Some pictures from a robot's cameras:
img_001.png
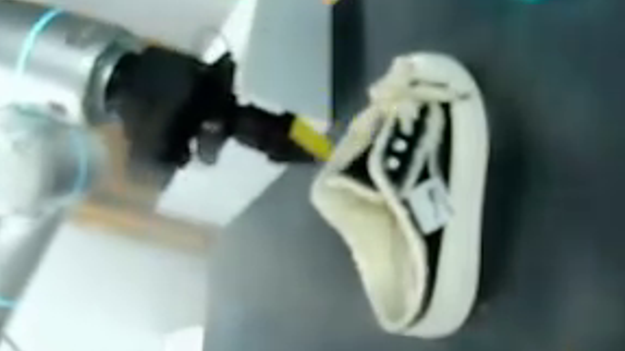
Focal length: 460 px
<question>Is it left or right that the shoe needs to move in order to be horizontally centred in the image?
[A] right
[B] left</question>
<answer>[B]</answer>
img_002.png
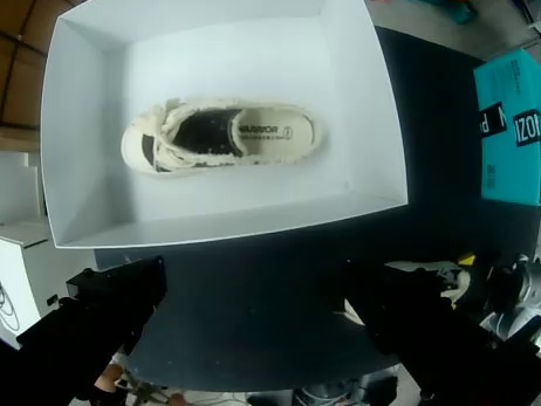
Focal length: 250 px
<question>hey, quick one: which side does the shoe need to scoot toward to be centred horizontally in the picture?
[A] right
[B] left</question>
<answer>[A]</answer>
